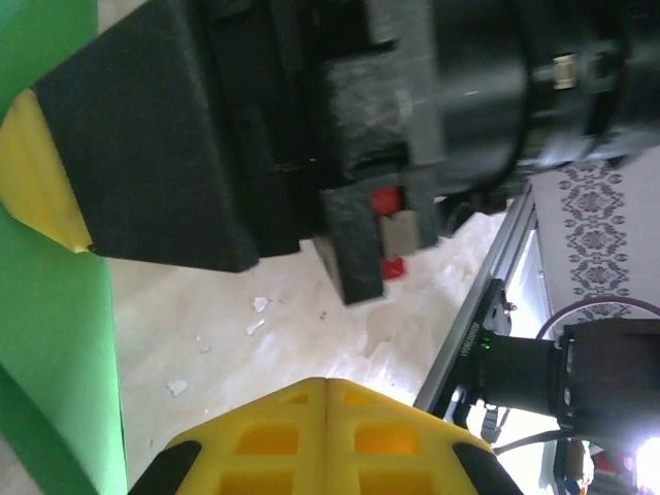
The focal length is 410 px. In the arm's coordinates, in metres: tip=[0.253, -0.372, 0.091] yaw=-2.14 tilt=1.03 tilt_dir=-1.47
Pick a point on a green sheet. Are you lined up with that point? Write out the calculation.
Green sheet: at (60, 417)
Spot straight below the gripper: (155, 363)
Error right in the image ≈ -0.029 m
Error up in the image ≈ -0.012 m
Image right, in the arm's axes = (cos(yaw), sin(yaw)) = (cos(-2.14), sin(-2.14)) = (-0.539, -0.842)
Image up, in the arm's axes = (-sin(yaw), cos(yaw)) = (0.842, -0.539)
Move = error right × image right + error up × image up = -0.029 × (-0.539, -0.842) + (-0.012) × (0.842, -0.539) = (0.006, 0.031) m
Target = tip + move = (0.253, -0.372) + (0.006, 0.031) = (0.259, -0.341) m
Distance to move = √(0.006² + 0.031²) = 0.032 m
Lined up (within 0.02 m)? 0.032 ≥ 0.02, so no
